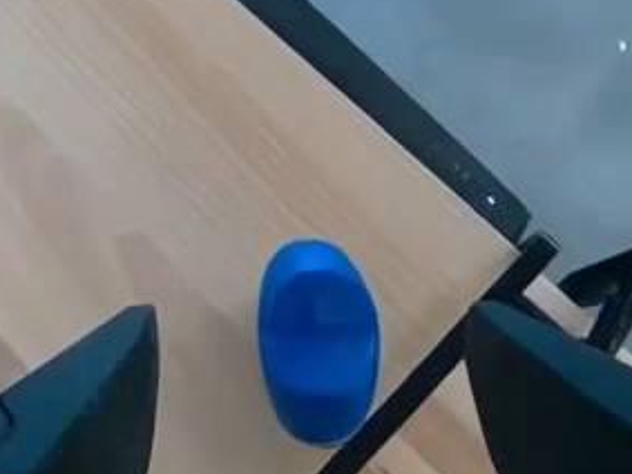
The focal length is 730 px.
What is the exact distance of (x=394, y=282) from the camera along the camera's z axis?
0.336 m

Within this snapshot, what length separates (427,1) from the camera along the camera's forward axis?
150.7 centimetres

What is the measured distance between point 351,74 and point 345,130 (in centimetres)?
62.5

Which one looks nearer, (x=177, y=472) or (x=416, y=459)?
(x=177, y=472)

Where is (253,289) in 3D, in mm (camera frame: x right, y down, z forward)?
(-29, 24, 331)

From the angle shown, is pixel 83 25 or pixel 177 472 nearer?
pixel 177 472

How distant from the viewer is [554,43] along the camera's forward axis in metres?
1.506

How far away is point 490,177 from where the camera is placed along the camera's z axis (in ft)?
2.989

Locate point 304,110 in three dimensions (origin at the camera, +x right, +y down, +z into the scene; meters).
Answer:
(-0.006, -0.062, 0.352)

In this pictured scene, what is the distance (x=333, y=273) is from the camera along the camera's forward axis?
0.241 m

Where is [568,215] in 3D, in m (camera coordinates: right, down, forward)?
(0.478, -0.042, 1.424)

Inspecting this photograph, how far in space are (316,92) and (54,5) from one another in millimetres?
142

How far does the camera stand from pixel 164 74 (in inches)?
13.83

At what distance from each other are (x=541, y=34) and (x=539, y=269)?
1322 mm

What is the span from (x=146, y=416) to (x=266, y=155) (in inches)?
10.23

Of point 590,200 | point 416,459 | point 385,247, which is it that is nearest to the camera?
point 385,247

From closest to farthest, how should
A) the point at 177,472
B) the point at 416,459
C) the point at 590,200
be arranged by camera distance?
the point at 177,472 → the point at 416,459 → the point at 590,200

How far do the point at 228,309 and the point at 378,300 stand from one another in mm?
68

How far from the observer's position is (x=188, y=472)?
1.021ft

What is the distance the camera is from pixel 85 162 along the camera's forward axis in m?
0.339

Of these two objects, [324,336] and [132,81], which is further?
[132,81]

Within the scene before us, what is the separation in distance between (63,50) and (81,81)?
0.020 m

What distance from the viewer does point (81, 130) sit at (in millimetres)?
342
